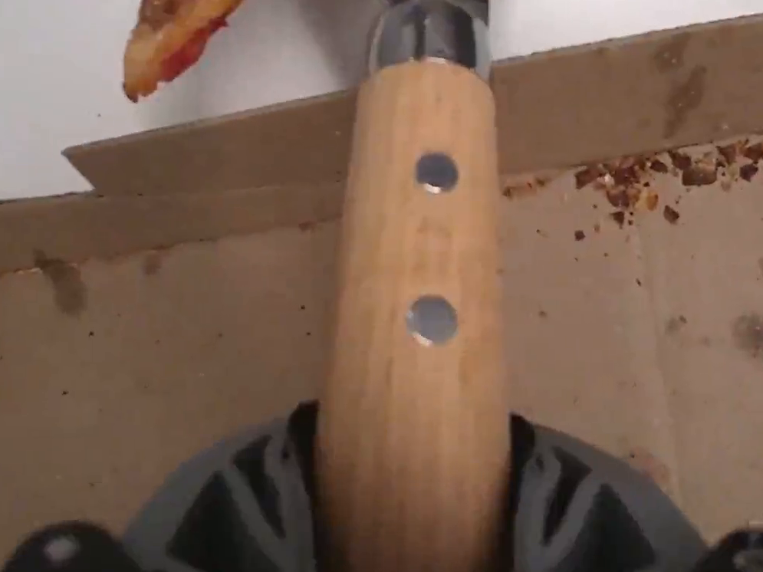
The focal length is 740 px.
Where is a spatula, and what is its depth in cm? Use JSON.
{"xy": [410, 411], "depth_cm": 10.2}
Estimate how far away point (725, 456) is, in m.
0.164
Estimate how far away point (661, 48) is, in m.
0.143
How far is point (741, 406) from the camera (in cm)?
16.5
